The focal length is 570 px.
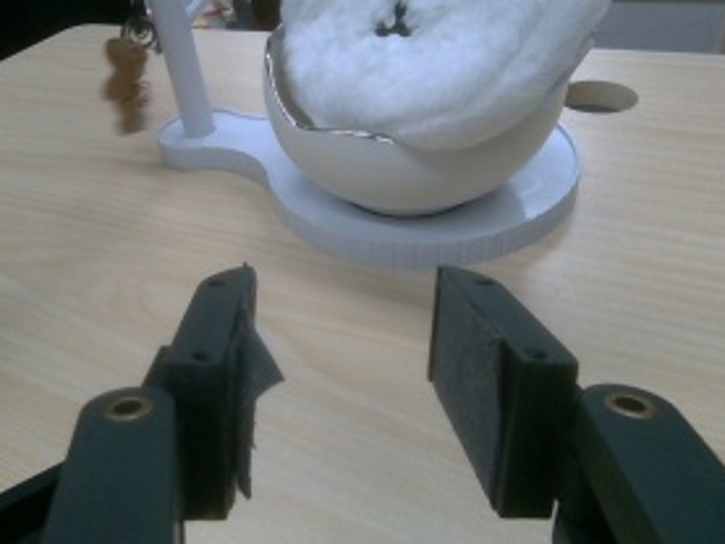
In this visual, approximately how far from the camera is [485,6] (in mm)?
191

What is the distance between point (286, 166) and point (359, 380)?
14.6cm

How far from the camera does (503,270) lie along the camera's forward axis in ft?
0.88

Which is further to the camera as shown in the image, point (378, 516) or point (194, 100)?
point (194, 100)

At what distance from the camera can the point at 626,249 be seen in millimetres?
273

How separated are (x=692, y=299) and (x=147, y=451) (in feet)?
0.80

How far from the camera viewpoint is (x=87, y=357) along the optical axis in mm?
237

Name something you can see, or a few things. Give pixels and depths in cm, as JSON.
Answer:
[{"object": "white bowl", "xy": [393, 168], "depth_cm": 23.0}]

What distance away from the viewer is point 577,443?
74mm

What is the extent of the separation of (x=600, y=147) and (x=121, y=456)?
34.1cm

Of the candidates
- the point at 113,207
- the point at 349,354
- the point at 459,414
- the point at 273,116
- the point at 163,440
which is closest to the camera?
the point at 163,440

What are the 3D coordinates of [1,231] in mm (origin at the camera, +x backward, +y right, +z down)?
(-312, -214, -24)

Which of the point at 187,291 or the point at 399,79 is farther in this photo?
the point at 187,291

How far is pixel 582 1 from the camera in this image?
0.18 metres

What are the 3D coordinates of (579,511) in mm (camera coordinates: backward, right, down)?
(-74, 27, 30)

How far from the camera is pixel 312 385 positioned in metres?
0.22

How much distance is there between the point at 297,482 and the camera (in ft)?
0.63

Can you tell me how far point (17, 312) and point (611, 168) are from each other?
1.049 ft
